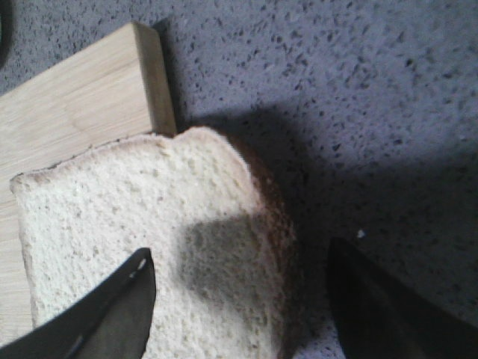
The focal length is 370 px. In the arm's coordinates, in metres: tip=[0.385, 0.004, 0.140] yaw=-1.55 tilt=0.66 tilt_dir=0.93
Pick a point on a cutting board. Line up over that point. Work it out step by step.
Cutting board: pixel (103, 95)
Spot straight below the gripper: (257, 267)
Offset right in the picture ≈ -0.093 m
Offset up in the picture ≈ 0.073 m
Picture right, in the arm's axes = (cos(yaw), sin(yaw)) = (cos(-1.55), sin(-1.55)) = (0.021, -1.000)
Picture up, in the arm's axes = (-sin(yaw), cos(yaw)) = (1.000, 0.021)
Move = offset right * picture right + offset up * picture up = -0.093 * (0.021, -1.000) + 0.073 * (1.000, 0.021) = (0.071, 0.095) m
Goal = tip + move = (0.385, 0.004) + (0.071, 0.095) = (0.456, 0.099) m
Distance to move = sqrt(0.071^2 + 0.095^2) = 0.119 m
Lined up already (within 0.02 m)? 0.119 >= 0.02, so no
